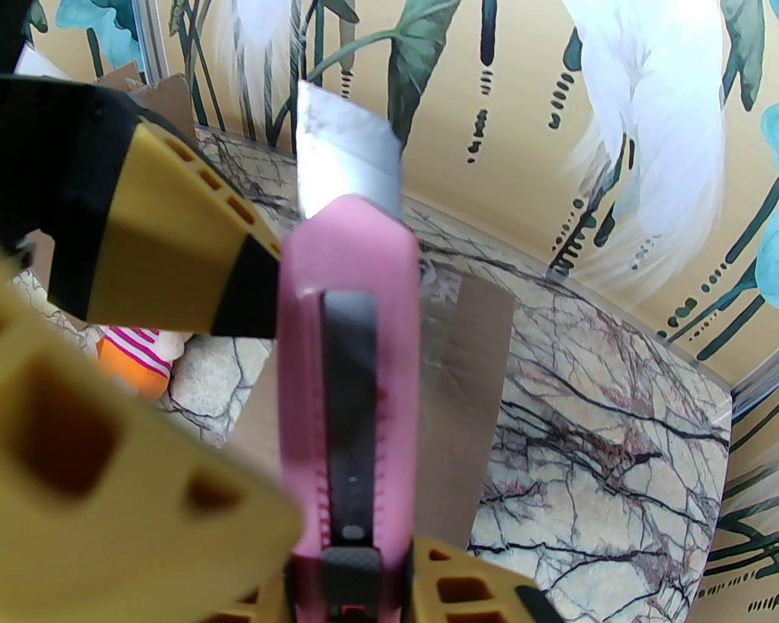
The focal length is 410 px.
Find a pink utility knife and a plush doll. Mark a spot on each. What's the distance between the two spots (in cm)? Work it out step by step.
Pink utility knife: at (347, 325), depth ~ 7.0 cm
Plush doll: at (136, 358), depth ~ 33.0 cm
Offset across the image ~ 19.6 cm
Depth offset = 33.0 - 7.0 = 26.0 cm
Distance = sqrt(offset across the image**2 + depth offset**2) = sqrt(19.6**2 + 26.0**2) = 32.6 cm
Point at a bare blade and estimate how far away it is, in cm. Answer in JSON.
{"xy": [347, 148], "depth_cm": 7.0}
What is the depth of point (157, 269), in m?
0.094
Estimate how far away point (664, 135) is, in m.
0.291
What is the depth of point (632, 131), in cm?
31.5
